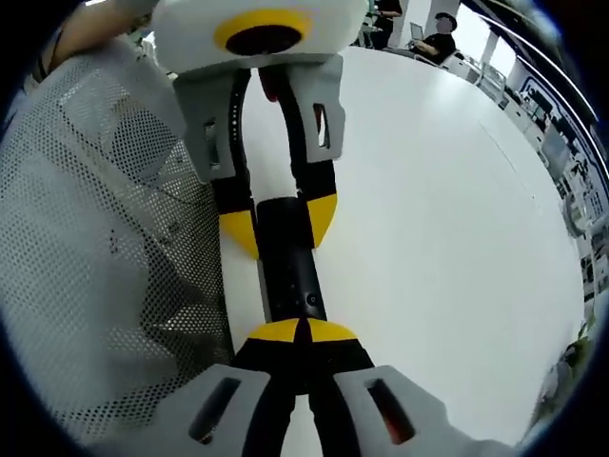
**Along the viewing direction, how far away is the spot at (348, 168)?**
20cm

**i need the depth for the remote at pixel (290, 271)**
14cm

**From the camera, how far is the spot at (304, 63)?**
8cm

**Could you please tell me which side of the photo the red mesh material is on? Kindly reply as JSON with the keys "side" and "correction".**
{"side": "left", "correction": "The mesh material is grey or whitish, not red."}

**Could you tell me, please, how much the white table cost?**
The photo can't show its price.

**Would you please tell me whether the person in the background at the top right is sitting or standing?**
Sitting

